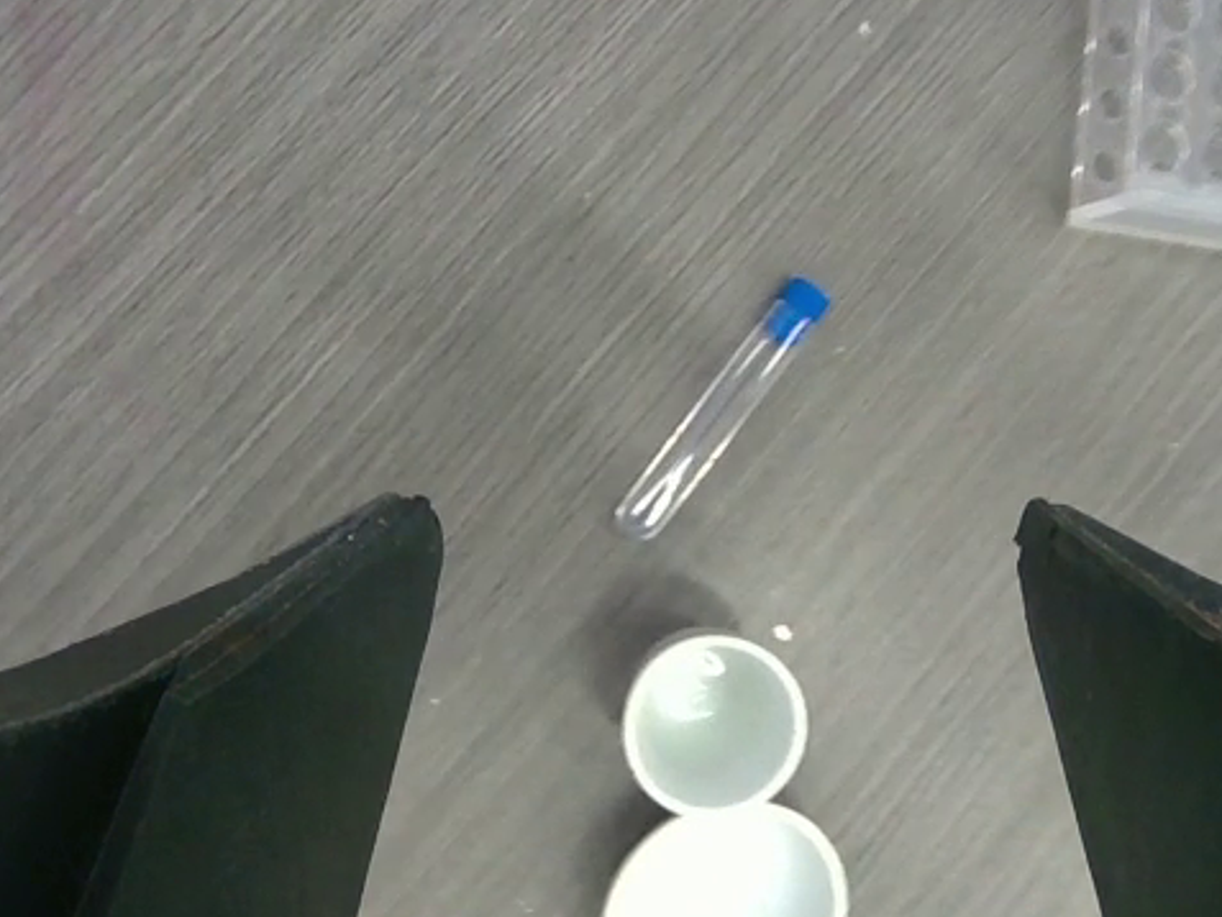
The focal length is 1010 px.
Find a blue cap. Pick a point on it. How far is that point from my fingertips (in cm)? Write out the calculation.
Where the fingertips would meet: at (728, 521), depth: about 14.9 cm
Blue cap: at (803, 303), depth: about 27.2 cm
Ahead = object depth - fingertip depth = 27.2 - 14.9 = 12.3 cm
Right of the fingertips: about 1.7 cm
Down from the fingertips: about -4.4 cm
Straight-line distance = sqrt(ahead^2 + right^2 + down^2) = sqrt(12.3^2 + 1.7^2 + (-4.4)^2) = 13.2 cm
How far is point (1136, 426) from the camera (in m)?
0.31
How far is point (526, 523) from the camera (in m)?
0.27
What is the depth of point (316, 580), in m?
0.11
